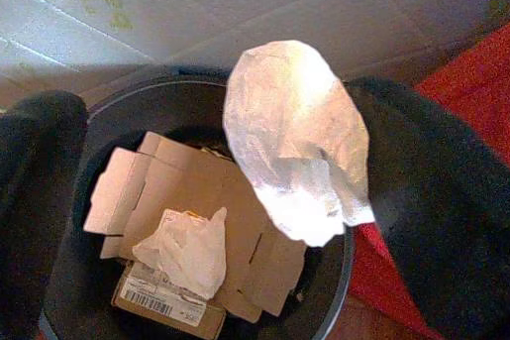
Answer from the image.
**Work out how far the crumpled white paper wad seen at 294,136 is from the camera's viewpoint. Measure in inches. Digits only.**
3.4

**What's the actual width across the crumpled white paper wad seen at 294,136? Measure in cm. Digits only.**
3.2

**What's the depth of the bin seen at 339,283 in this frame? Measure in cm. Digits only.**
34.1

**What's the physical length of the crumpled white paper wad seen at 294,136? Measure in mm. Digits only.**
50

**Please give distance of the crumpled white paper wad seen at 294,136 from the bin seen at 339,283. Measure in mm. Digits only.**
293

